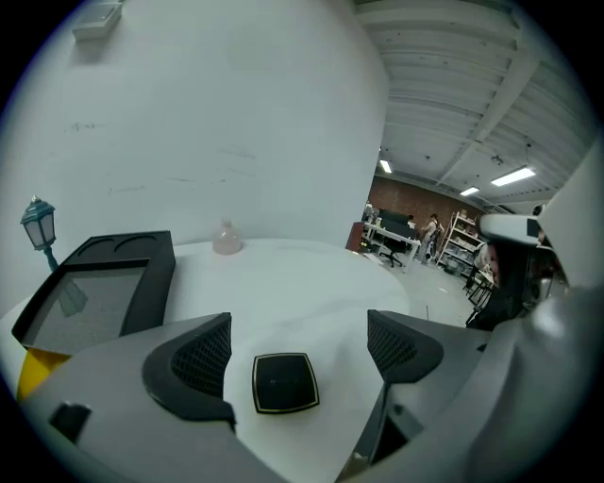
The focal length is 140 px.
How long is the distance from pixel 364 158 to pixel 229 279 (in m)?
1.356

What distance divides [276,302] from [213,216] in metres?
0.328

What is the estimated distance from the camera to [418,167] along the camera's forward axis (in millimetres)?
3226

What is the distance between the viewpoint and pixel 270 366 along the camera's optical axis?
13.1cm

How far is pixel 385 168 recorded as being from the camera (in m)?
3.964

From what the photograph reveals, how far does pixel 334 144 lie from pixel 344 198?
17.23 inches

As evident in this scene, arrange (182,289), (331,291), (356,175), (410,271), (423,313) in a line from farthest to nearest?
(410,271) → (423,313) → (356,175) → (331,291) → (182,289)

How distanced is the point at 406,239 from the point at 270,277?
3401 millimetres

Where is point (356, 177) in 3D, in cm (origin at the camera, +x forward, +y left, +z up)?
(107.5, -45.2, 56.3)

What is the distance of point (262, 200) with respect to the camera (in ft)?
1.657

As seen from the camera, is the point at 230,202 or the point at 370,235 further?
the point at 370,235

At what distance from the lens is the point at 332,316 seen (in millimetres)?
237

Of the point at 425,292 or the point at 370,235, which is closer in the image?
the point at 425,292

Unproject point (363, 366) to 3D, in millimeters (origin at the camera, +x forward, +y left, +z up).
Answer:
(154, -87, -171)

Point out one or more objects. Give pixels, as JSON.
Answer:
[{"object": "black box", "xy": [95, 292]}, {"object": "small black square compact", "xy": [285, 383]}]

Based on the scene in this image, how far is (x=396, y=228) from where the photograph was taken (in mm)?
2910

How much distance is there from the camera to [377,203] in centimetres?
458.2

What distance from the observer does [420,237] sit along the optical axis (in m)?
3.732
